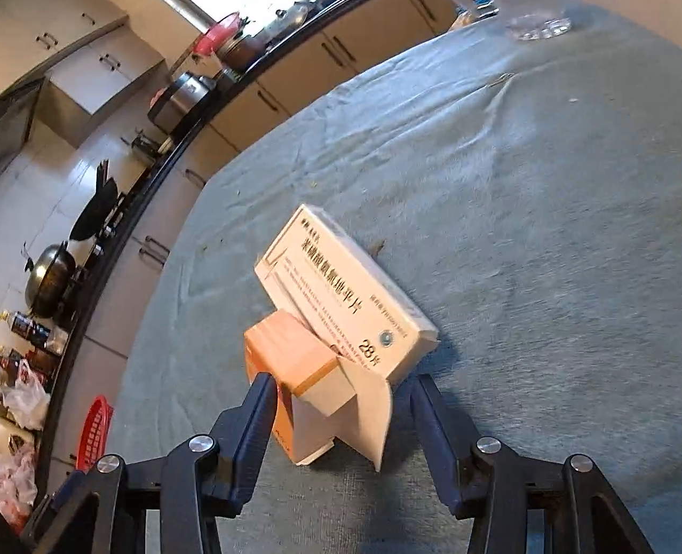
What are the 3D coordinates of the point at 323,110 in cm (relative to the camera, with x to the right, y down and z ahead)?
(-2.4, -22.8, 40.7)

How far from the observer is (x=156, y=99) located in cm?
128.7

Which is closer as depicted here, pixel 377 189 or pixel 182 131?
pixel 377 189

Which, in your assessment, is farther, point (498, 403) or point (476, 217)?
point (476, 217)

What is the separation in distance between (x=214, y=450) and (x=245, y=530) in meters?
0.122

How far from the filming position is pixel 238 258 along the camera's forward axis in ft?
1.015

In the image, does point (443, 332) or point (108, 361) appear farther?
point (108, 361)

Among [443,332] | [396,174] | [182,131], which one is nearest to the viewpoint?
[443,332]

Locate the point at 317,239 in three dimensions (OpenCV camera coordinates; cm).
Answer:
(-1.3, -2.0, 17.4)

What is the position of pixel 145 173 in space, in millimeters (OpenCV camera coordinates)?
(-1131, -616, 1595)

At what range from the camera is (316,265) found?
168mm

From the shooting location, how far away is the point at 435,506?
100 mm

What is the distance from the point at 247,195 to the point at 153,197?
0.958 m

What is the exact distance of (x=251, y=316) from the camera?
0.241 metres

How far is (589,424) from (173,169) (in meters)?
1.467

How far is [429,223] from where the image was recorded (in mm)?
182

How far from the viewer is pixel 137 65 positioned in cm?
135.4

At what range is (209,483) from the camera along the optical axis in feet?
0.201

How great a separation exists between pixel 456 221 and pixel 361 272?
0.066m

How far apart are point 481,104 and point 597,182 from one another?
0.125m

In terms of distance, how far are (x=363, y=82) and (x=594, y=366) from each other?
419mm

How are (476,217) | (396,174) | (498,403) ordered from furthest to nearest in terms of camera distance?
(396,174) → (476,217) → (498,403)

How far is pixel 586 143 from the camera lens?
13.8 centimetres
